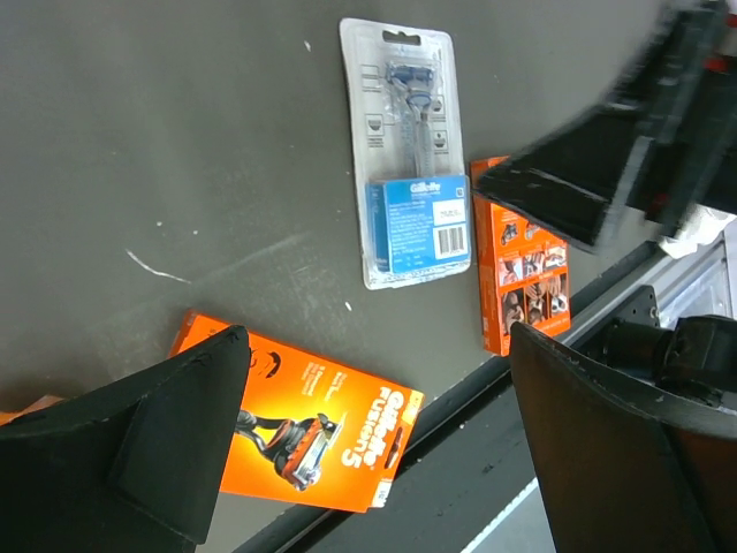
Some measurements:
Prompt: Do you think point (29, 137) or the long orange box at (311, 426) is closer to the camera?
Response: point (29, 137)

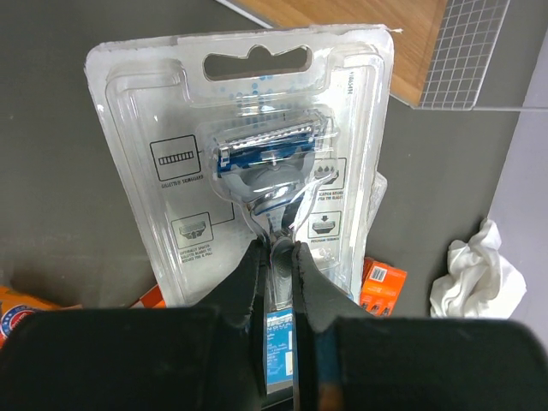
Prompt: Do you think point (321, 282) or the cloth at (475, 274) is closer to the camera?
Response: point (321, 282)

